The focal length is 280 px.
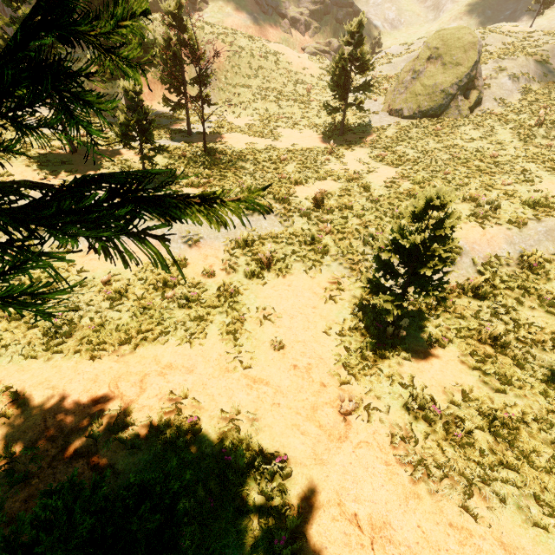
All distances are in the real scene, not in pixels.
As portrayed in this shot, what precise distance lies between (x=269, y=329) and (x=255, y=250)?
137 inches

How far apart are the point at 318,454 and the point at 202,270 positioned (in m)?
6.25

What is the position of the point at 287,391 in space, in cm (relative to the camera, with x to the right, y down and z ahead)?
(21, 243, 592)

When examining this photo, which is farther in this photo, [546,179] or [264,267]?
[546,179]

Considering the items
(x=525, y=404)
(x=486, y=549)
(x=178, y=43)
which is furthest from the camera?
(x=178, y=43)

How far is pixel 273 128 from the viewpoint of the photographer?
20.5 m

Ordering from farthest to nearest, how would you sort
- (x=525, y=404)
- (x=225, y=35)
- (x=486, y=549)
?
(x=225, y=35) > (x=525, y=404) > (x=486, y=549)

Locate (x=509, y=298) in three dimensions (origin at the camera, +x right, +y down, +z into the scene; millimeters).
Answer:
(6214, 569, 7434)

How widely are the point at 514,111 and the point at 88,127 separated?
22788 millimetres

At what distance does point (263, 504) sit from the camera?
436 centimetres

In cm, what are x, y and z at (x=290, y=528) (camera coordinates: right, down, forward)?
(19, 357, 395)

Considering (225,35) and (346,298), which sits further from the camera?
(225,35)

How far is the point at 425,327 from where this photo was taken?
7.19 metres

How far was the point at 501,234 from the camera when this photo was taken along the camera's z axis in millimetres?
8797

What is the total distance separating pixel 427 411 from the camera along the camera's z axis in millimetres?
5461

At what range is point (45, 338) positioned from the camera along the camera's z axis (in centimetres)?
682

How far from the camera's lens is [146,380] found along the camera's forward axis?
6074 mm

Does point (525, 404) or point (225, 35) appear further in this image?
point (225, 35)

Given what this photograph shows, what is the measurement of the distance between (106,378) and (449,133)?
20149mm

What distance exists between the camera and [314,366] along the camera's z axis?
643 cm

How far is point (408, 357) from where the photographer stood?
648 cm

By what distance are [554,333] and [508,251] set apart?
9.52 ft

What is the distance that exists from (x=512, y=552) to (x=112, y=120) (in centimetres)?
2532
